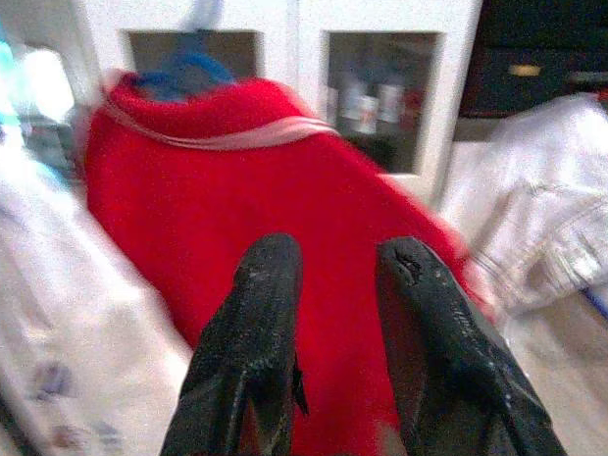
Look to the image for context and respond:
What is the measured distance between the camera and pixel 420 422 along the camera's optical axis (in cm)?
6.8

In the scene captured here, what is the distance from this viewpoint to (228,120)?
0.236 metres

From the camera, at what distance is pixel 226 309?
0.070 metres

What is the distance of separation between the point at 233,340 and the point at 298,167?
0.173 metres

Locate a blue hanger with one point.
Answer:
(180,71)

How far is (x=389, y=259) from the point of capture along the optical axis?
84 mm

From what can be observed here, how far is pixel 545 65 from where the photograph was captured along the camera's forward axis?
3.057ft

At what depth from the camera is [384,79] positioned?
0.898 meters

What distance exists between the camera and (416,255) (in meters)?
0.081

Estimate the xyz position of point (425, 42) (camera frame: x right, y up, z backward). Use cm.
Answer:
(25.5, 39.0, -82.7)

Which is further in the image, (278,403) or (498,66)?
(498,66)

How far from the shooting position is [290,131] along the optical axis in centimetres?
22.0

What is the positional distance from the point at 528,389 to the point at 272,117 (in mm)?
192

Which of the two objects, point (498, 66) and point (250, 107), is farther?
point (498, 66)

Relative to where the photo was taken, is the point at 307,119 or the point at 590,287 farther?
the point at 590,287

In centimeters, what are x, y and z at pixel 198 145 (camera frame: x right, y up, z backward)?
(-6.9, 5.4, -26.1)

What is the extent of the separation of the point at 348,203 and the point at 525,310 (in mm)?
420

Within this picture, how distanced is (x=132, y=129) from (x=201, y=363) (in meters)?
0.270
